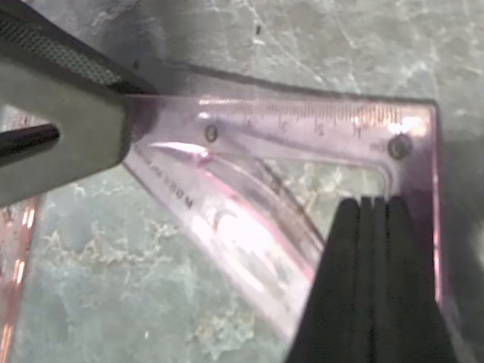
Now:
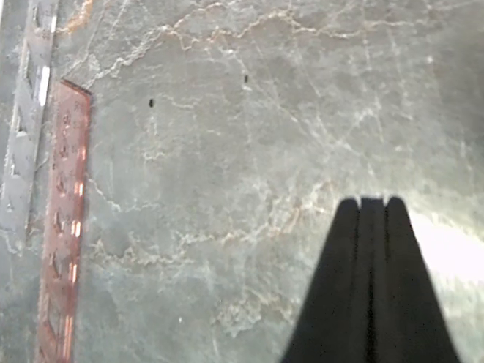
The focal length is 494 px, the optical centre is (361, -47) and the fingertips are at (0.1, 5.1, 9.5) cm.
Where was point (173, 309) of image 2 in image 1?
[138, 321]
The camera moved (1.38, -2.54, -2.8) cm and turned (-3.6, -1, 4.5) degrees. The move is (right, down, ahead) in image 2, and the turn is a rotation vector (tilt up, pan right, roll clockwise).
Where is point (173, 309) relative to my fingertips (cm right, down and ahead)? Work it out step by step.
Match in image 1: (138, 321)
Lens distortion: small, but non-square pixels can throw off triangulation
Depth ≈ 17.6 cm
Right of the camera ≈ -6.7 cm
Down from the camera ≈ 11.9 cm
Offset = (right, down, depth) − fingertips = (-6.7, 11.9, 17.6) − (0.1, 5.1, 9.5) = (-6.8, 6.8, 8.1) cm
Between the fingers? no
